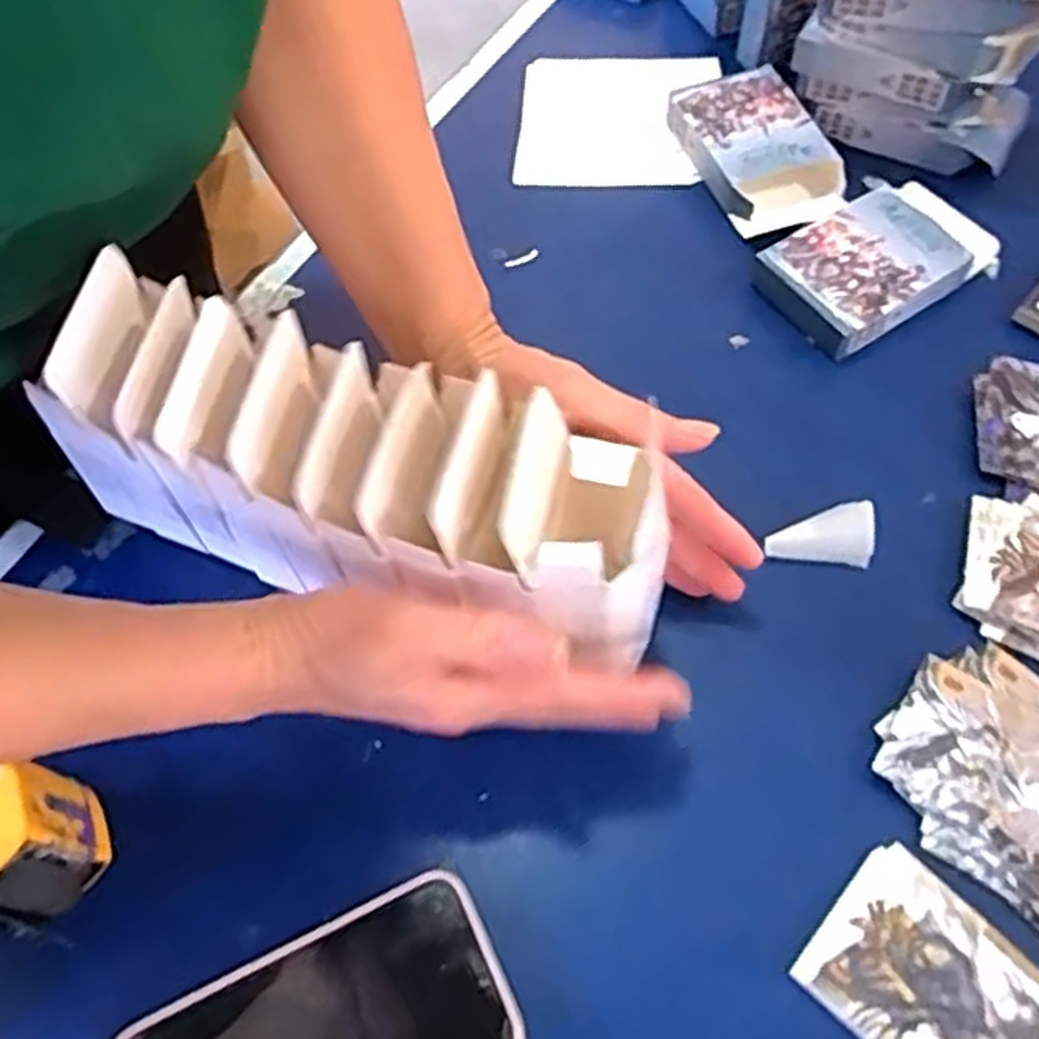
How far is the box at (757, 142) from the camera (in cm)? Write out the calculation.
Opposite edges: (712, 80), (806, 224)
Actual size ≈ 11.4 cm
Size in the image = √((806 − 712)² + (224 − 80)²) = 172 px
Focal length ≈ 940 px
Depth = focal length × actual size / size in the image = 940 × 11.4 / 172 = 62.3 cm
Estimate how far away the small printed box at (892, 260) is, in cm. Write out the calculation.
Opposite edges: (788, 319), (967, 216)
Actual size ≈ 12.4 cm
Size in the image = √((967 − 788)² + (319 − 216)²) = 207 px
Depth = focal length × actual size / size in the image = 940 × 12.4 / 207 = 56.3 cm
